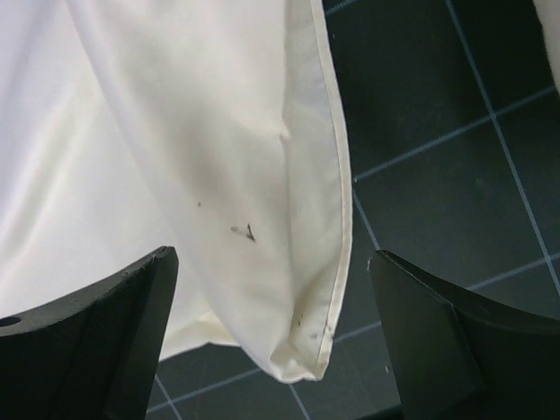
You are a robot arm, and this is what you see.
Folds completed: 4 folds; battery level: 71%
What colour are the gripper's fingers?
The gripper's fingers are black.
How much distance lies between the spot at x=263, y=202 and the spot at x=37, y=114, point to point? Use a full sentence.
distance from the spot at x=263, y=202 to the spot at x=37, y=114 is roughly 7.2 inches
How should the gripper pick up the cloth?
Pinch it gently by its hemmed edge.
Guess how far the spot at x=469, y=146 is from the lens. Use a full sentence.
The spot at x=469, y=146 has a depth from the camera of 9.3 inches.
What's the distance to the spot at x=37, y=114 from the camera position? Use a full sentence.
The camera is separated from the spot at x=37, y=114 by 10.1 inches.
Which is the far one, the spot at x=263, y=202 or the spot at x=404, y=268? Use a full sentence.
Between the spot at x=263, y=202 and the spot at x=404, y=268, the object deeper in the scene is the spot at x=263, y=202.
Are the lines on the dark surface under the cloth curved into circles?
No, they're straight and form a grid.
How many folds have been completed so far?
So far, 4 folds have been completed.
